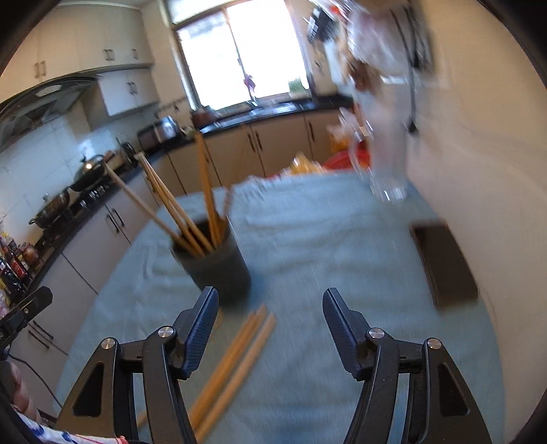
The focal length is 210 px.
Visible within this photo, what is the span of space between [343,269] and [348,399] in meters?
0.175

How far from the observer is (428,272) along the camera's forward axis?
0.224 meters

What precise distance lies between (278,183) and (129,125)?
2.031 m

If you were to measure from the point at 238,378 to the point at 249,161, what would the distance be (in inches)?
57.61

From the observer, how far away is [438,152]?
0.378 metres

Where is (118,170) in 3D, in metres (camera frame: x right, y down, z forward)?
(-1.346, -0.581, 1.437)

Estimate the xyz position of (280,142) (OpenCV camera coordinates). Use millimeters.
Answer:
(73, -647, 1346)

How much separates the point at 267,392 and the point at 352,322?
163 mm

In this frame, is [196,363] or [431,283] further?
[431,283]

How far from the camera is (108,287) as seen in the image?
362mm

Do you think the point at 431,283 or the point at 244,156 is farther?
the point at 244,156

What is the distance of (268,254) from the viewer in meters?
0.337

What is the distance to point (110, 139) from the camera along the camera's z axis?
134.4 centimetres

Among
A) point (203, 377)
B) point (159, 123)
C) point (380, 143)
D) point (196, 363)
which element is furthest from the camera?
point (159, 123)

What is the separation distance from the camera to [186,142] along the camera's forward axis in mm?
1409

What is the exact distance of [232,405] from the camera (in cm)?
16.8

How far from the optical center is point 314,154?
1367 millimetres

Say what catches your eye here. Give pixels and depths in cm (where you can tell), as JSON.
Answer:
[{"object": "blue-green tablecloth", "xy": [307, 238], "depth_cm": 34.6}, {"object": "clear glass bottle", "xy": [389, 178]}, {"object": "flat dark rectangular box", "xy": [444, 262], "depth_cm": 22.2}, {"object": "holder", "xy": [221, 275], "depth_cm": 24.3}]
